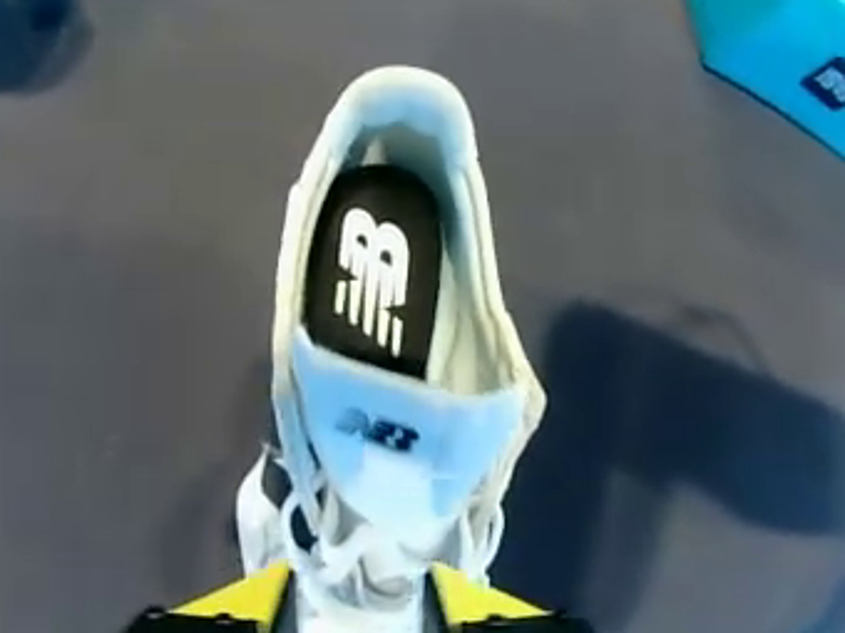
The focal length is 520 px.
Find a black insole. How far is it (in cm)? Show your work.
Position in the image: (369, 246)
Endpoints: (308, 257), (438, 276)
Apparent span = sqrt((438 - 308)^2 + (276 - 257)^2) = 131 px
True span ≈ 4.7 cm
Distance from the camera = focal length * true span / apparent span = 520 * 4.7 / 131 = 18.7 cm
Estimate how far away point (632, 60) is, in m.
0.29
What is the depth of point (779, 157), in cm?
30.1
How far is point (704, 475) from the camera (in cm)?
27.4
